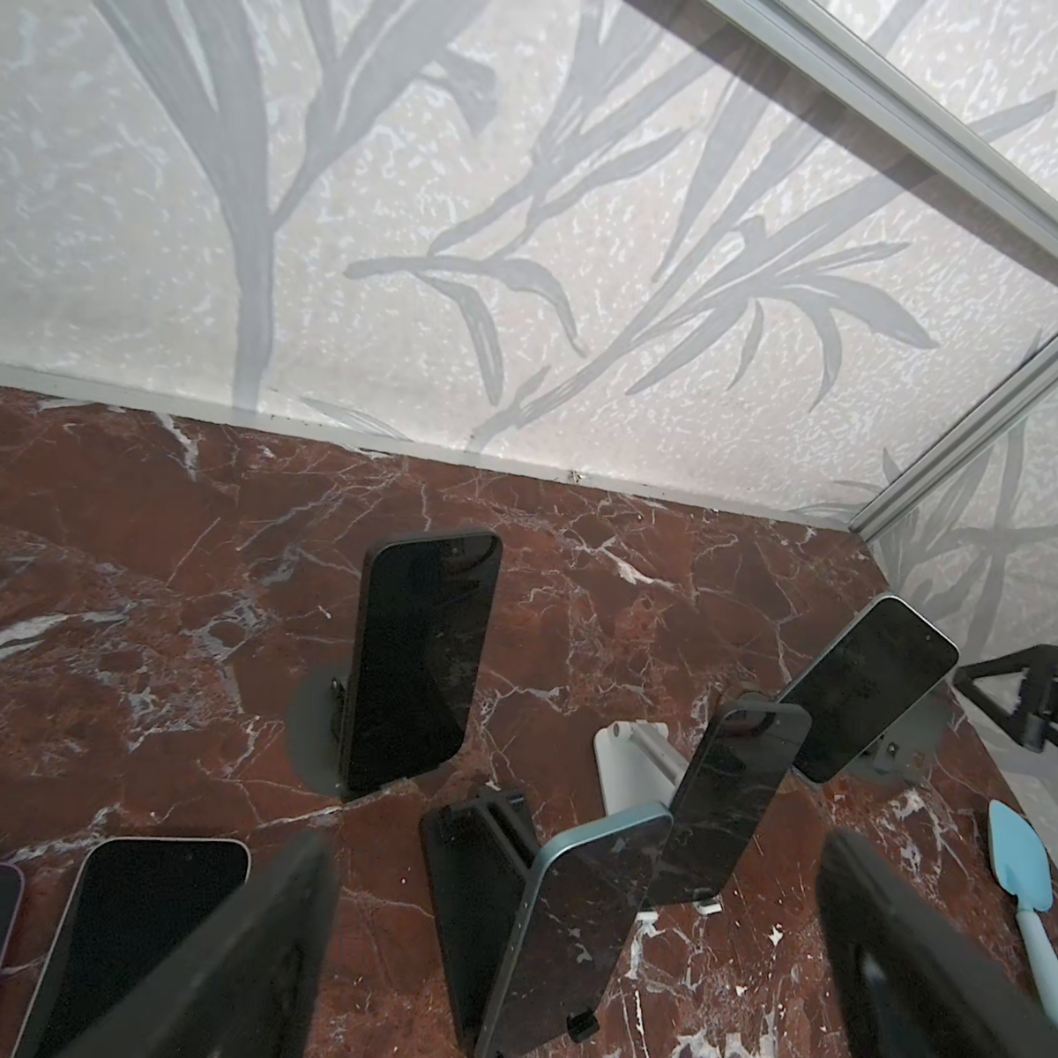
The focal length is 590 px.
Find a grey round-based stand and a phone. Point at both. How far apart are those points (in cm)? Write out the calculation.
Grey round-based stand: pixel (312, 718), depth: about 37.0 cm
Phone: pixel (889, 659), depth: about 43.5 cm
Offset in the image plane: about 39.4 cm
Depth offset = 43.5 - 37.0 = 6.5 cm
Straight-line distance = sqrt(offset in the image plane^2 + depth offset^2) = sqrt(39.4^2 + 6.5^2) = 39.9 cm
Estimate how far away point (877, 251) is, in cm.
55.3
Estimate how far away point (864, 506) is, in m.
0.87
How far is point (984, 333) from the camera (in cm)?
66.7
